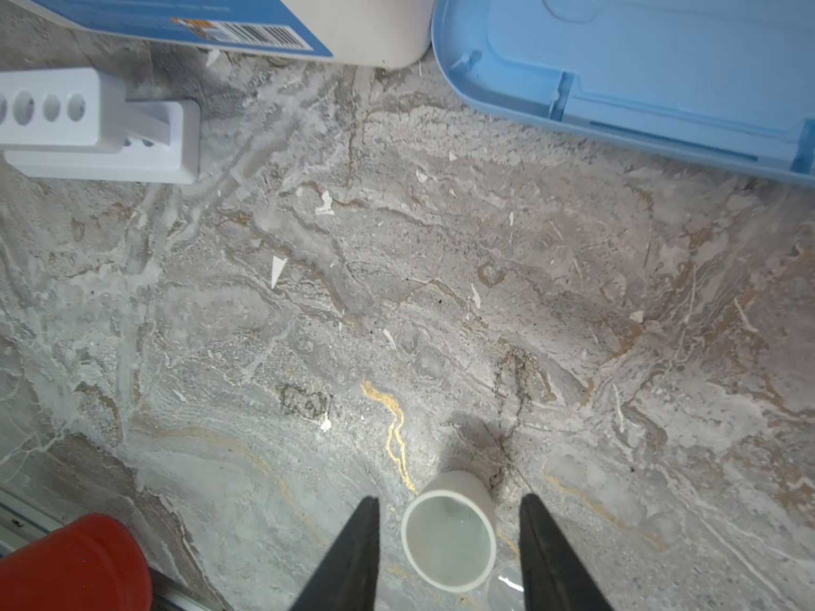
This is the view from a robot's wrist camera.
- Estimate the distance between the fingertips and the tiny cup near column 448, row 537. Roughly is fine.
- The gap from the gripper tips to the tiny cup near column 448, row 537 is around 108mm.
